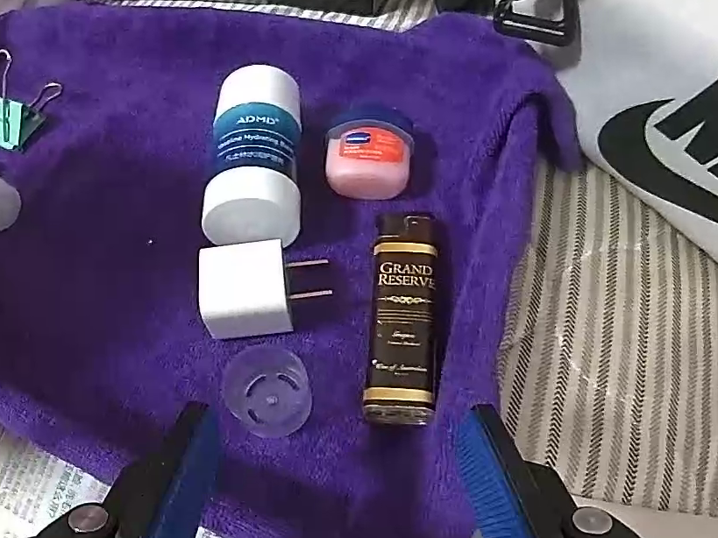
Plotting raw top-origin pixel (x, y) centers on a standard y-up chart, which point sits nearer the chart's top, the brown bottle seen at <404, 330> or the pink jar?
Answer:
the brown bottle
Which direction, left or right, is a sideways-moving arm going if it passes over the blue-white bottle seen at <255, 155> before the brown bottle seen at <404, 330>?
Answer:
right
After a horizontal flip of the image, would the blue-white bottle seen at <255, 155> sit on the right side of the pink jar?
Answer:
yes
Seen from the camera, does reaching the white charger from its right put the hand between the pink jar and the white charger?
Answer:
yes
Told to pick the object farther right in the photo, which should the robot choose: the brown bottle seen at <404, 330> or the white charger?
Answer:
the brown bottle
